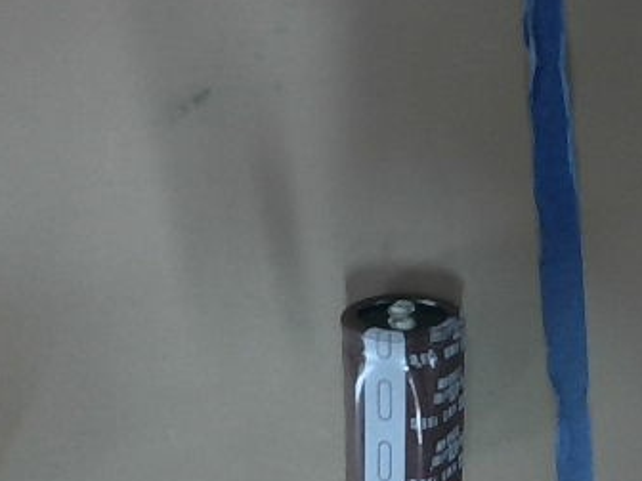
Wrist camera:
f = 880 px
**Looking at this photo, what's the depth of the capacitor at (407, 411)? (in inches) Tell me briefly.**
Approximately 8.0 in.

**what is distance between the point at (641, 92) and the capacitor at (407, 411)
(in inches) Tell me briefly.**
Just about 3.7 in.

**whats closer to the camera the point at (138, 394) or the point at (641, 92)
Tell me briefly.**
The point at (641, 92) is nearer.

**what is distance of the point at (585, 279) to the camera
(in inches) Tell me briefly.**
I'd say 8.7 in.

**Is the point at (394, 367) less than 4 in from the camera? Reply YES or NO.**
NO

